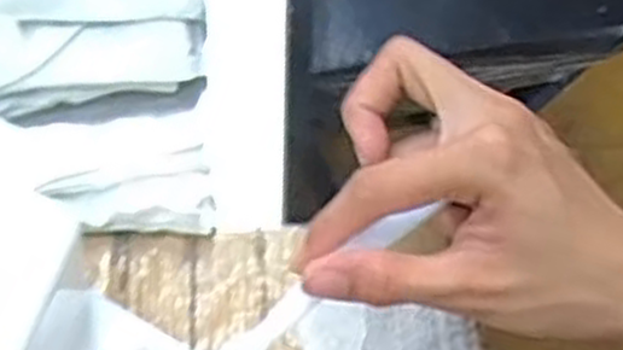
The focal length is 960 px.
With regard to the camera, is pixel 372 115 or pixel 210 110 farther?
pixel 210 110

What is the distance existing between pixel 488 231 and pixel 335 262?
0.178ft

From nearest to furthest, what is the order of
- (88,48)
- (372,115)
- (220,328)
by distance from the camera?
(372,115)
(220,328)
(88,48)

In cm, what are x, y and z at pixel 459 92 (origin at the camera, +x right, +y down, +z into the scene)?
(5.4, -3.0, 35.3)

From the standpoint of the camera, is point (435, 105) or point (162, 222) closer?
point (435, 105)

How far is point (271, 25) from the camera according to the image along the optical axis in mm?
488

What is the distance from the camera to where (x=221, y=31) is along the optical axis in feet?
1.601

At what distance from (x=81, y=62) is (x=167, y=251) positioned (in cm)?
10.2

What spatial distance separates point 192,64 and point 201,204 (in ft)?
0.252

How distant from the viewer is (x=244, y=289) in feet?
1.342

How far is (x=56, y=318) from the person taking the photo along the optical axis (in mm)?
349

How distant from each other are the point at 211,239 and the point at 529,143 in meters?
0.148

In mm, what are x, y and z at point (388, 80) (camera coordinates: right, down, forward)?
(29, -36, 361)

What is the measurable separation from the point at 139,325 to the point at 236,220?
77mm

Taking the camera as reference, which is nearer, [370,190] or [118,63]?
[370,190]

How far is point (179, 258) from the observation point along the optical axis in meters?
0.419

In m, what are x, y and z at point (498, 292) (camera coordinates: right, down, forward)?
(0.064, 0.040, 0.333)

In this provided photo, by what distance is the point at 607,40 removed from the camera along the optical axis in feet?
2.603

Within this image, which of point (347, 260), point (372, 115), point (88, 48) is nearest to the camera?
point (347, 260)

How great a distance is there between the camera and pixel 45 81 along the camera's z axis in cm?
44.5

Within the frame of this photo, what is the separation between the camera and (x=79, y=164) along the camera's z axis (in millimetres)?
431

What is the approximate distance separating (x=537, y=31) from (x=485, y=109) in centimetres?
46.2

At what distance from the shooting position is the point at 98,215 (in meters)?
0.412
